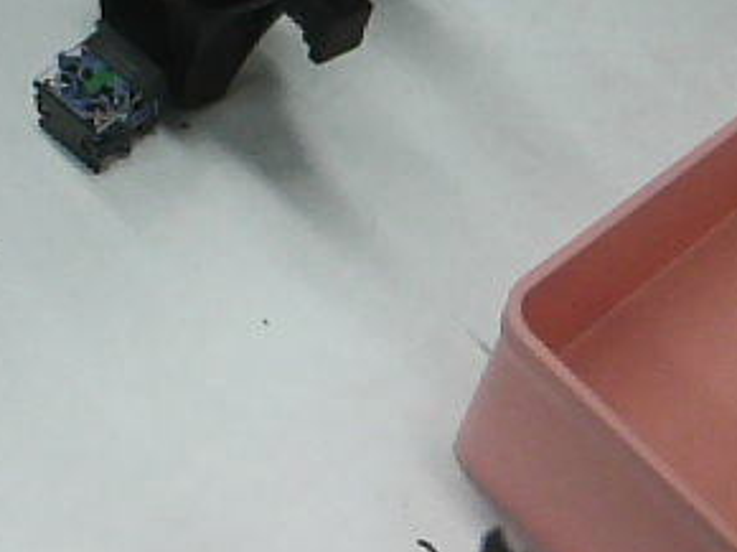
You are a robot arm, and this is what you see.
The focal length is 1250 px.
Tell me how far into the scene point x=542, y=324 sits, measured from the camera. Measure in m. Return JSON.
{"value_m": 0.408}
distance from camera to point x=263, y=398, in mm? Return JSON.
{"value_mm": 436}
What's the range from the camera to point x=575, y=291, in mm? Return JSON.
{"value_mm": 405}
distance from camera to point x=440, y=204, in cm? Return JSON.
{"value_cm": 49.2}
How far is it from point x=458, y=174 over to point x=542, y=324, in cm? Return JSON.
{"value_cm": 11.0}
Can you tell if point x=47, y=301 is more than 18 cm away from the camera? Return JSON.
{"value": true}
